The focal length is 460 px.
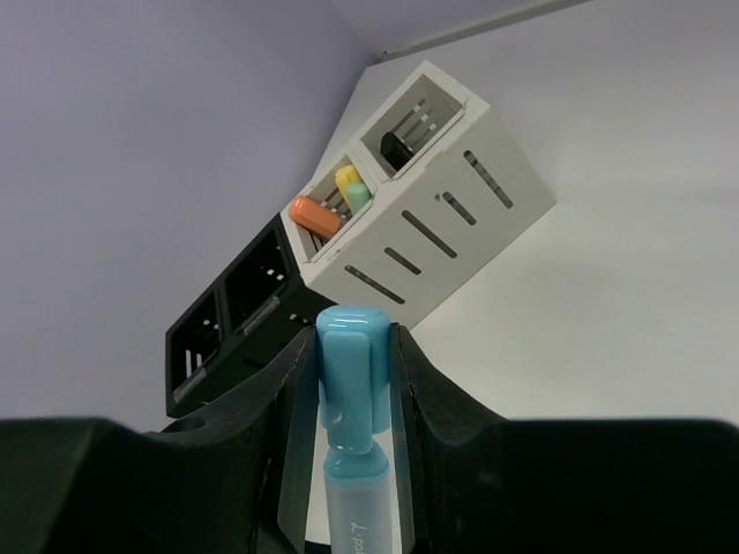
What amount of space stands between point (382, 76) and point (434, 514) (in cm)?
70.9

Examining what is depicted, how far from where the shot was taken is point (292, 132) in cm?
68.8

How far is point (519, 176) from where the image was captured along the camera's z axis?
358mm

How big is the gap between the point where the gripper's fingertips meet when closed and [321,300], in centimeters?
23.2

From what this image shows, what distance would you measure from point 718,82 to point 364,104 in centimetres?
44.9

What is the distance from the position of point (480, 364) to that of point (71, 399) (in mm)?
490

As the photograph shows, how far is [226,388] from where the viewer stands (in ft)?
1.354

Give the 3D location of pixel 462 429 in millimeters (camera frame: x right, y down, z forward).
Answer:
(14, 23, 71)

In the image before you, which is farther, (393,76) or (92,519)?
(393,76)

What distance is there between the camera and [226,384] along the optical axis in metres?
0.410

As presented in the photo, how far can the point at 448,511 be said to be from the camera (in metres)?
0.054

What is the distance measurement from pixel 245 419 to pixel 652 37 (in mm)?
489

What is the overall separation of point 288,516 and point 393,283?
307mm

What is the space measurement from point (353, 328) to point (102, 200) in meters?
0.520

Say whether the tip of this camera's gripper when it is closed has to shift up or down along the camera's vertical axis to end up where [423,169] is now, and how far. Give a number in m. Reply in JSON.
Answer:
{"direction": "up", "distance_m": 0.099}

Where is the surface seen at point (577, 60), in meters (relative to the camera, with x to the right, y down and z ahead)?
(0.205, -0.219, 0.450)

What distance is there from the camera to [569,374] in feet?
1.068

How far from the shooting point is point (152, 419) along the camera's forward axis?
61.4 centimetres

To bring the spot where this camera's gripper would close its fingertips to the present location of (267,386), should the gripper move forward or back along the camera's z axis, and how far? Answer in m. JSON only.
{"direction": "back", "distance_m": 0.053}

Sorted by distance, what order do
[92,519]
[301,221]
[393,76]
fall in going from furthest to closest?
1. [393,76]
2. [301,221]
3. [92,519]

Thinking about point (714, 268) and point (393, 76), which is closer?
point (714, 268)

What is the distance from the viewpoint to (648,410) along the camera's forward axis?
0.934 feet

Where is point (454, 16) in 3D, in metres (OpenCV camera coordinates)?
(0.114, -0.362, 0.622)

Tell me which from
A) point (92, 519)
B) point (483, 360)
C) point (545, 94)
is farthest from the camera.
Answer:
point (545, 94)

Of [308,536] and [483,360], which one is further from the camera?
[308,536]

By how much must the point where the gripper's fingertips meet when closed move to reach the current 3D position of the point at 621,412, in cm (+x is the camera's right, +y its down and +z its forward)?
(16.8, 6.7, 14.4)

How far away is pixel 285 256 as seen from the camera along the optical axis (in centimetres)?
39.0
